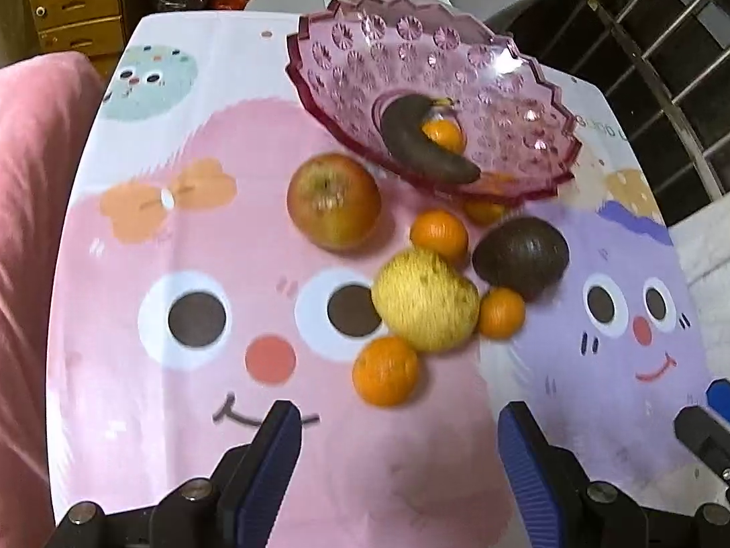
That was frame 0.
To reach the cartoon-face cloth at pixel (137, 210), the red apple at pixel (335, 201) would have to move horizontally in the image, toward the left.
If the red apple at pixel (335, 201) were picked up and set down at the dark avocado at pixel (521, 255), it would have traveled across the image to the right.
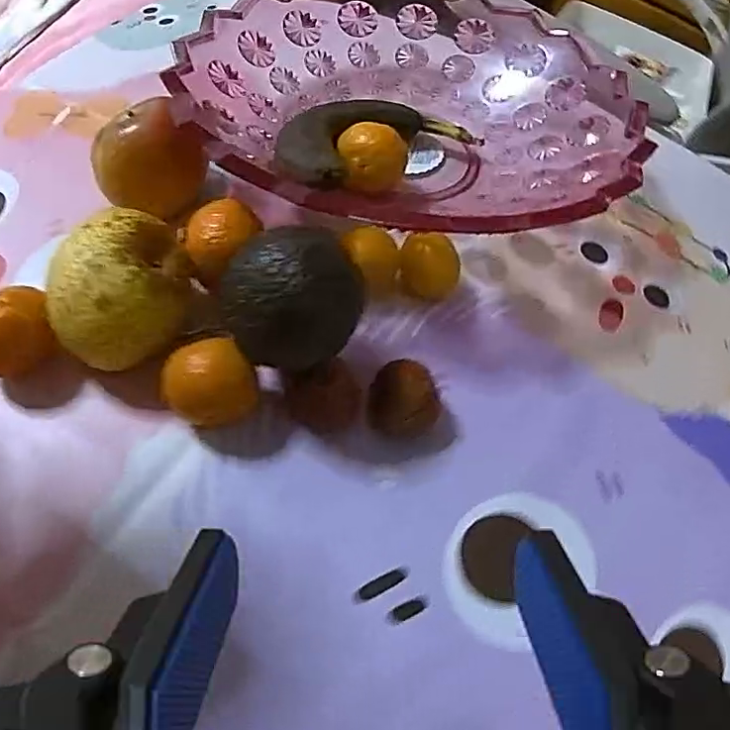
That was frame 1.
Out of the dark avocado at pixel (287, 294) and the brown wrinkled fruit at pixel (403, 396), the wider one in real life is the dark avocado.
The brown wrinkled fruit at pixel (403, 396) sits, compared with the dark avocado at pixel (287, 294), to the right in the photo.
